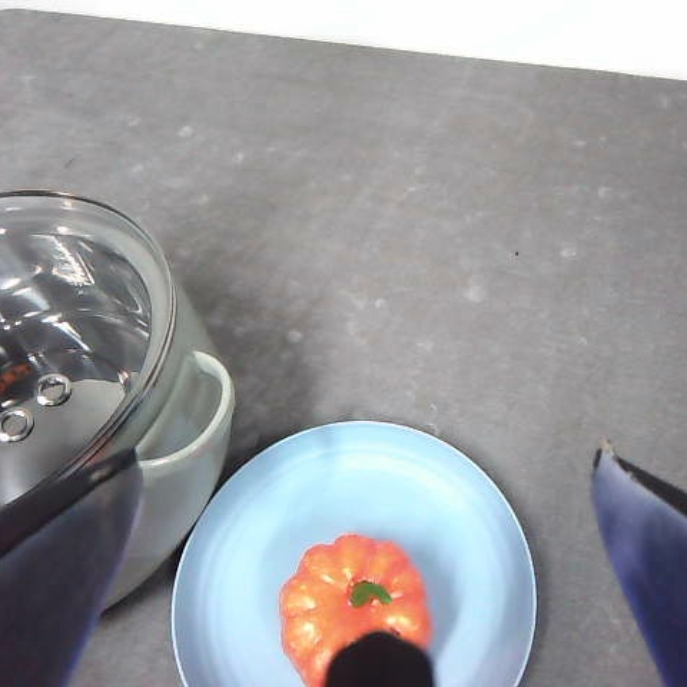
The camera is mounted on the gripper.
**Question:** I'm the arm. In my wrist camera, how far is the pumpkin at (354, 610) above or below where I'm pointing? No need to be exact. Say it as you would aloud.
**Answer:** Down by one hundred sixty-three millimetres

**Question:** How should I move, left or right, to get my gripper in line with the plate at (457, 500)?
**Answer:** Right

**Question:** Figure out if the end effector must move up or down in its own image frame to point at the plate at (457, 500).
**Answer:** Down

**Question:** How far sideways must you move the gripper to be aligned with the pumpkin at (354, 610)? No need to be exact. Say it as you would aloud.
**Answer:** Left by seven millimetres

